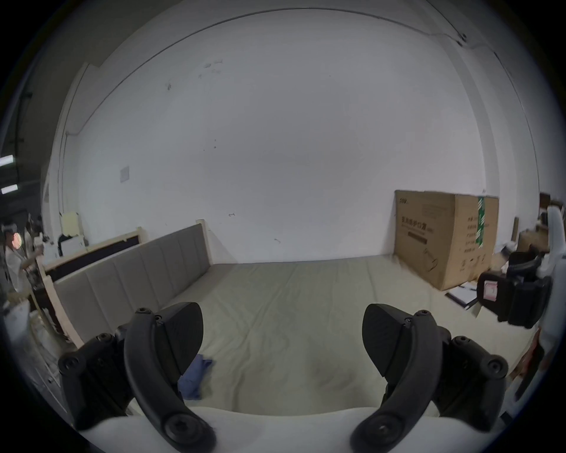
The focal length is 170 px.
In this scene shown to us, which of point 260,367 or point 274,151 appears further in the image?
point 274,151

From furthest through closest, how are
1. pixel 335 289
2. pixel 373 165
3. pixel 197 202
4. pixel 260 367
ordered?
pixel 197 202, pixel 373 165, pixel 335 289, pixel 260 367

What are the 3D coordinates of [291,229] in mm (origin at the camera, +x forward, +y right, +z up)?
(1209, 63, -17)

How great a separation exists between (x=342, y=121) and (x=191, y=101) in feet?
4.242

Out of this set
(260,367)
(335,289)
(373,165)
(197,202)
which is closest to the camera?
(260,367)

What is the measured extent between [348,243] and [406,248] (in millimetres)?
435

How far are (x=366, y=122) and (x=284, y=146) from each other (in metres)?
0.646

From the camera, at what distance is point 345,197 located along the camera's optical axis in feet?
3.683

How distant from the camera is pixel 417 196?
2.616 ft

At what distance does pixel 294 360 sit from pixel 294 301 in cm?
33.5

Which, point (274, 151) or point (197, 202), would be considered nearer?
point (274, 151)

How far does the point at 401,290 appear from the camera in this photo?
0.671m

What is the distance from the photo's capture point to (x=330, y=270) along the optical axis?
3.324ft

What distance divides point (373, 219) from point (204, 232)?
1.308 metres

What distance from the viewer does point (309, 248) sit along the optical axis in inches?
48.10

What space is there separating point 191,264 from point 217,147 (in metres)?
0.893

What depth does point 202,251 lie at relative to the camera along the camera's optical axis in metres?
1.178

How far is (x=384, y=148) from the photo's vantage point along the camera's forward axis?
1009 mm

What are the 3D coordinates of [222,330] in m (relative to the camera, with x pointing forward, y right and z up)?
(0.564, -0.245, -0.415)

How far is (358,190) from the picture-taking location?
1.101 meters

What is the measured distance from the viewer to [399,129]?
3.124ft

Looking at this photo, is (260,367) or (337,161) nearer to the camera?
(260,367)

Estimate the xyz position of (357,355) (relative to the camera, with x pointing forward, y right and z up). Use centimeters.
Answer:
(39.4, 23.5, -40.5)
